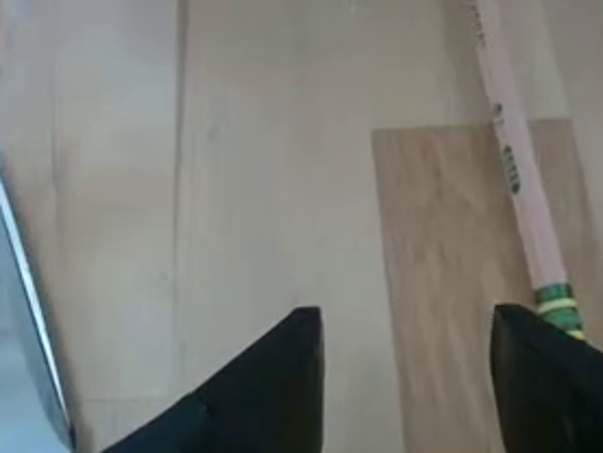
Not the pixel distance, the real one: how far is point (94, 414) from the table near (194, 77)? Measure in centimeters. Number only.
7.8
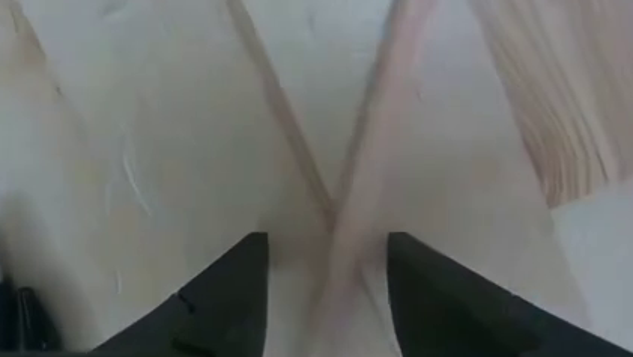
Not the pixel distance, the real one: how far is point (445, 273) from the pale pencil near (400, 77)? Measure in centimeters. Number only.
4.1
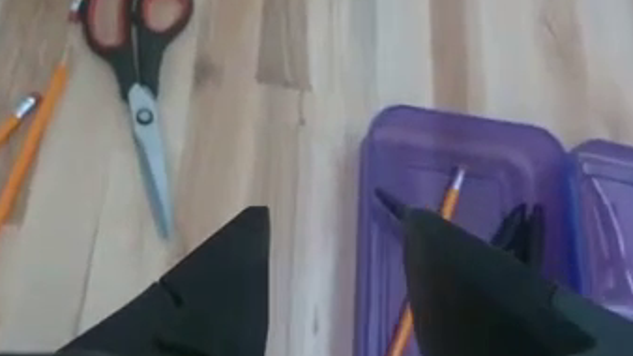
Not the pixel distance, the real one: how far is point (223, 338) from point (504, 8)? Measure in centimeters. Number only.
47.9
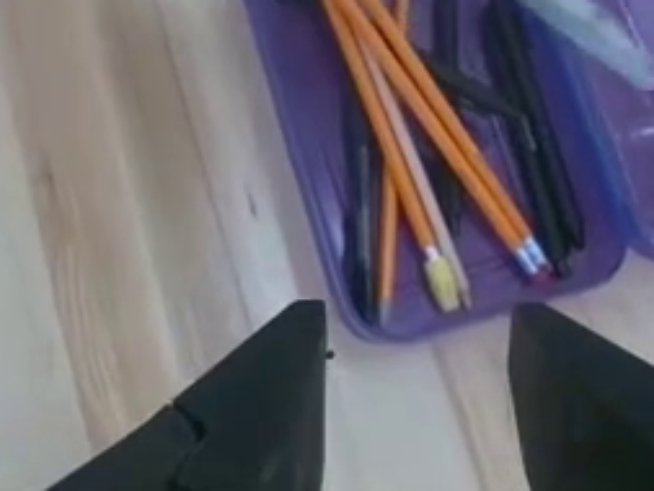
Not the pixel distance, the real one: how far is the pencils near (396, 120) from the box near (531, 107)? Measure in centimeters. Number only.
7.3
